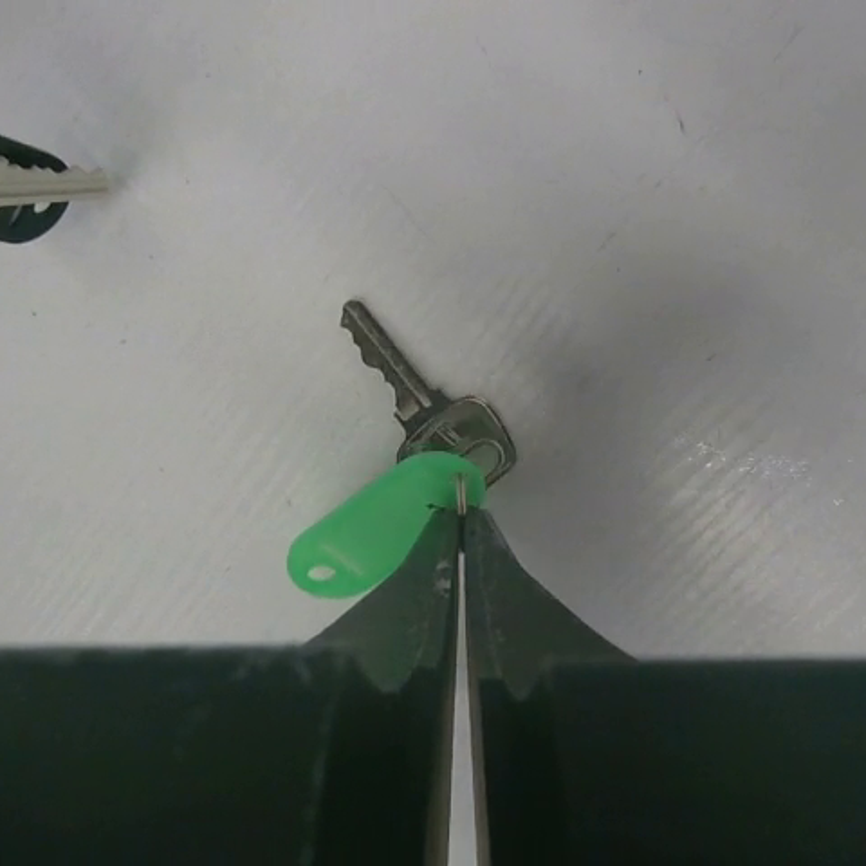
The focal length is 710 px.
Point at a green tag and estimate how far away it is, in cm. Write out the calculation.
Pixel: (363, 540)
Opposite edges: (302, 587), (470, 461)
Span in pixels = sqrt((470 - 302)**2 + (587 - 461)**2) = 210 px
Actual span ~ 4.7 cm
Distance = focal length * actual span / span in pixels = 710 * 4.7 / 210 = 15.9 cm
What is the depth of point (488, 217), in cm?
15.7
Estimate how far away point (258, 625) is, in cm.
17.4
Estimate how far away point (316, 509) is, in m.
0.169
